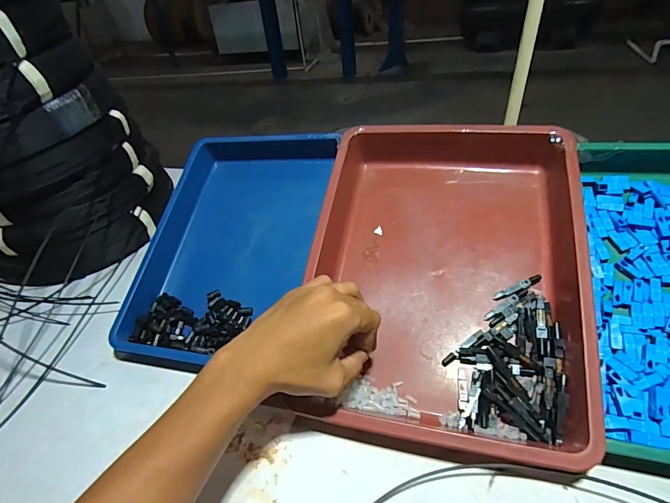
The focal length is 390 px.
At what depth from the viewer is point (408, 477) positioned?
326mm

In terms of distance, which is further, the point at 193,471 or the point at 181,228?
the point at 181,228

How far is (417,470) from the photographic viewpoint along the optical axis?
0.33 meters

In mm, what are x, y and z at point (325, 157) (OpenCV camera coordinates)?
(-14, -135, 560)

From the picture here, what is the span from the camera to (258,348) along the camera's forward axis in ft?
0.94

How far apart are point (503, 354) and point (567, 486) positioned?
0.11m

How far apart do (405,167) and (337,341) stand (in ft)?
0.95

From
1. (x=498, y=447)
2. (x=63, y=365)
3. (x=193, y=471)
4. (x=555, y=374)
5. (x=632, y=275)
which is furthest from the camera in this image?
(x=63, y=365)

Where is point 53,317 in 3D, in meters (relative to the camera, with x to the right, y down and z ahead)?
(-0.383, 0.089, 0.529)

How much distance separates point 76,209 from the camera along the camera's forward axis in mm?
549

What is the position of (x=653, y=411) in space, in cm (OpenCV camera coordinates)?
(26.5, 13.3, 32.4)

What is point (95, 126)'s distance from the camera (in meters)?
0.55

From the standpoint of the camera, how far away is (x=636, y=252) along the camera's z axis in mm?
395

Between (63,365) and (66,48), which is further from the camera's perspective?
(66,48)

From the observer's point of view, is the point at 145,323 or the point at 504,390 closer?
the point at 504,390

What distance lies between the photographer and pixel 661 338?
35.3 cm

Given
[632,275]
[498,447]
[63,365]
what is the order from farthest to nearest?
1. [63,365]
2. [632,275]
3. [498,447]

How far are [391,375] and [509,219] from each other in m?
0.23

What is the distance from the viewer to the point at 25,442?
39.3cm

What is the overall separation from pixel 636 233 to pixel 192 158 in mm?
553

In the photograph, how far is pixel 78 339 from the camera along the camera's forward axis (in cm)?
49.6

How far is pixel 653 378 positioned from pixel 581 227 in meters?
0.14

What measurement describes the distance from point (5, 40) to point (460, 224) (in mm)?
560
